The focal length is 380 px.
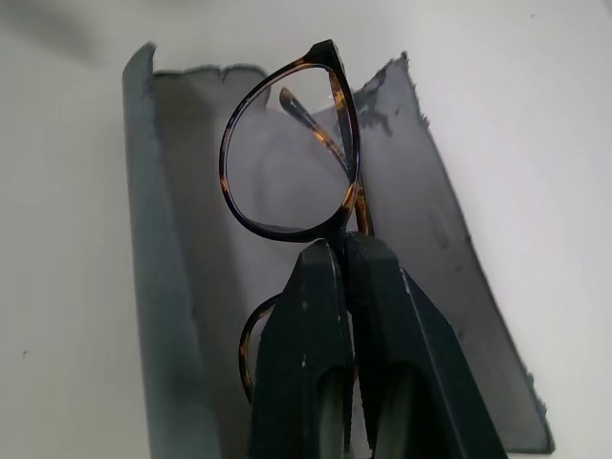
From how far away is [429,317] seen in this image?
0.066 m

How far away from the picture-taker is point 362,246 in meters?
0.083

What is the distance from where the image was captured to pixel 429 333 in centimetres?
6.3

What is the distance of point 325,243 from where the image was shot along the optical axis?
0.090 m

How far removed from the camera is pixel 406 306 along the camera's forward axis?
66 millimetres

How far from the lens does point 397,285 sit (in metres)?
0.070

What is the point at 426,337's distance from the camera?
6.1 centimetres

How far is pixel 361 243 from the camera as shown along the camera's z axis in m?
0.084

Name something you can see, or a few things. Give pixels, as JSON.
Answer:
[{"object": "glasses", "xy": [286, 163]}]
